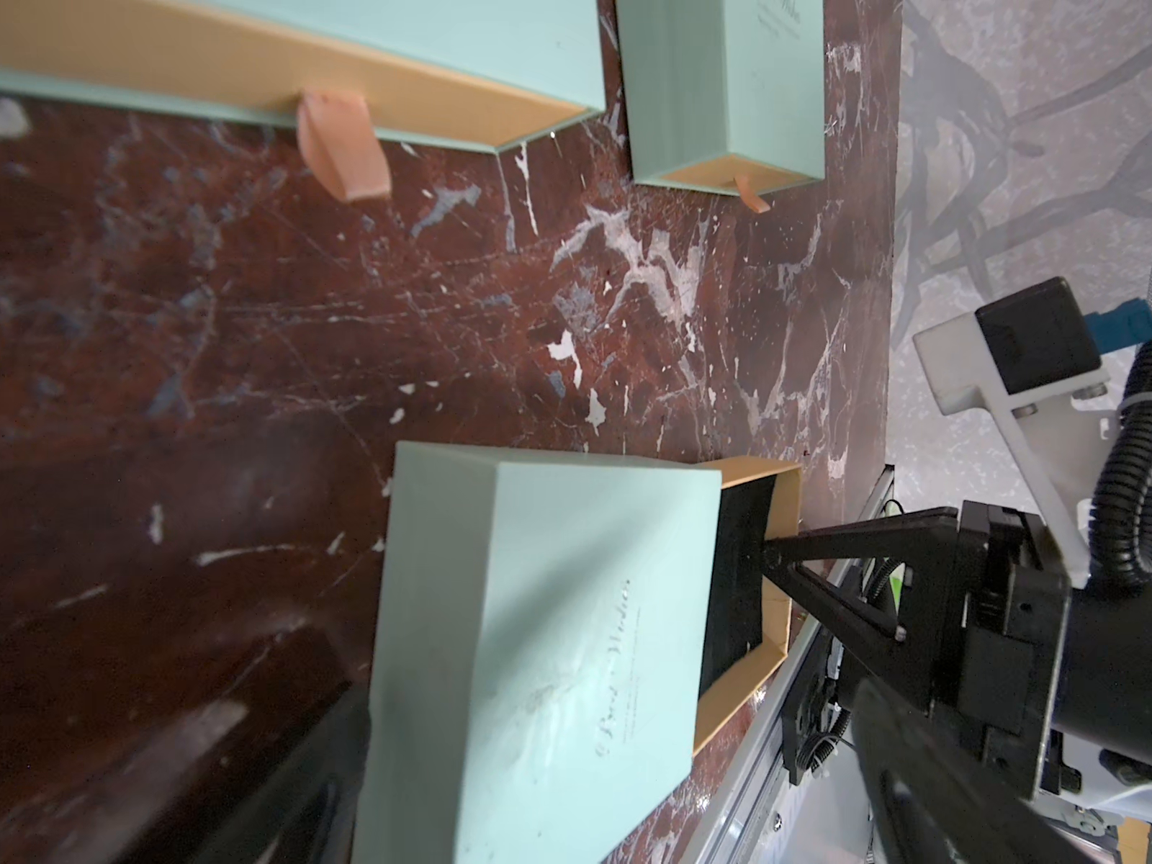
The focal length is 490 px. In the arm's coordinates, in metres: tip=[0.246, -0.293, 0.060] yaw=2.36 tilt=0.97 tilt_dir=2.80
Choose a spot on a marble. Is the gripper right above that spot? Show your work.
Marble: at (192, 340)
Going straight down, the gripper lands at: (577, 687)
Error right in the image ≈ -0.049 m
Error up in the image ≈ 0.066 m
Image right, in the arm's axes = (cos(yaw), sin(yaw)) = (cos(2.36), sin(2.36)) = (-0.710, 0.704)
Image up, in the arm's axes = (-sin(yaw), cos(yaw)) = (-0.704, -0.710)
Move = error right · image right + error up · image up = -0.049 · (-0.710, 0.704) + 0.066 · (-0.704, -0.710) = (-0.012, -0.081) m
New position = tip + move = (0.246, -0.293) + (-0.012, -0.081) = (0.234, -0.374) m
Length of the move = √((-0.012)² + (-0.081)²) = 0.082 m
Lined up (within 0.02 m)? 0.082 ≥ 0.02, so no
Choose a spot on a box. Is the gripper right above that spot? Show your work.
Box: at (721, 61)
Going straight down, the gripper lands at: (577, 687)
Error right in the image ≈ 0.064 m
Error up in the image ≈ 0.143 m
Image right, in the arm's axes = (cos(yaw), sin(yaw)) = (cos(2.36), sin(2.36)) = (-0.710, 0.704)
Image up, in the arm's axes = (-sin(yaw), cos(yaw)) = (-0.704, -0.710)
Move = error right · image right + error up · image up = 0.064 · (-0.710, 0.704) + 0.143 · (-0.704, -0.710) = (-0.146, -0.056) m
New position = tip + move = (0.246, -0.293) + (-0.146, -0.056) = (0.100, -0.349) m
Length of the move = √((-0.146)² + (-0.056)²) = 0.156 m
Lined up (within 0.02 m)? 0.156 ≥ 0.02, so no
